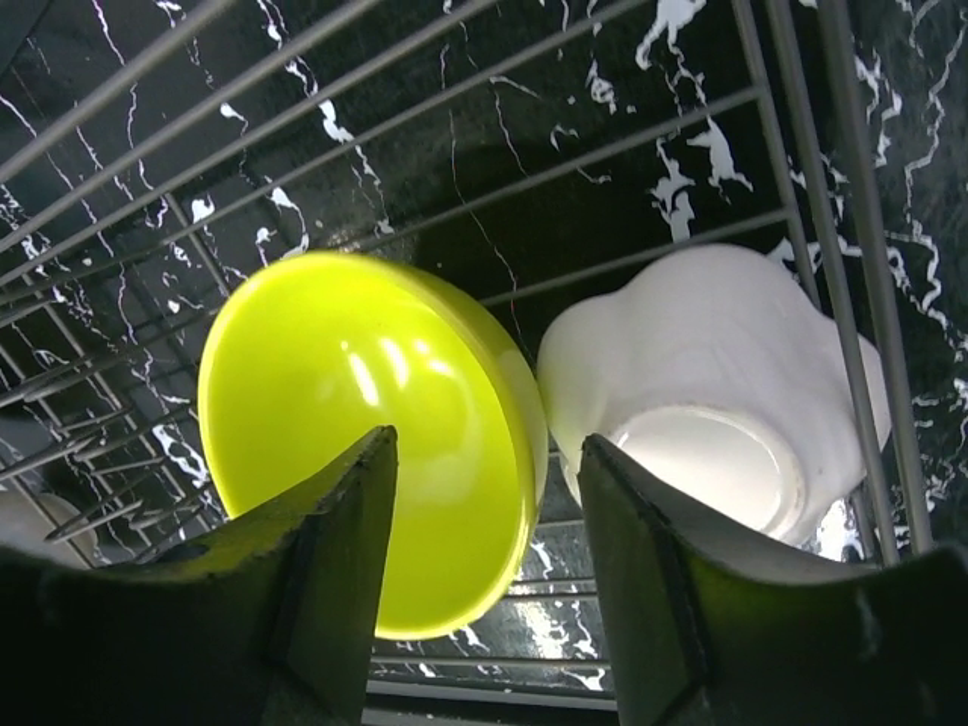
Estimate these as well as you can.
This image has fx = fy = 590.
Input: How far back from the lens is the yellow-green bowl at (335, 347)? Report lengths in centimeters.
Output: About 19.0 centimetres
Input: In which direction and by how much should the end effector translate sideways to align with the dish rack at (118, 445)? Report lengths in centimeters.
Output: 21.4 centimetres to the left
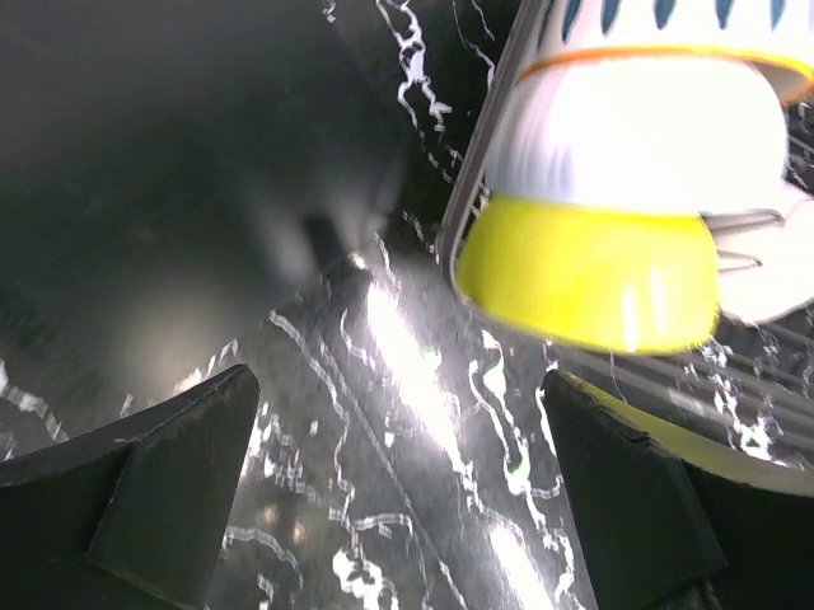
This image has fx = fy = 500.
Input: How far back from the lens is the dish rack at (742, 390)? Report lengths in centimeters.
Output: About 38.7 centimetres
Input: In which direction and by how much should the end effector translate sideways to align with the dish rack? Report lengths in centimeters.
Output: 26.4 centimetres to the right
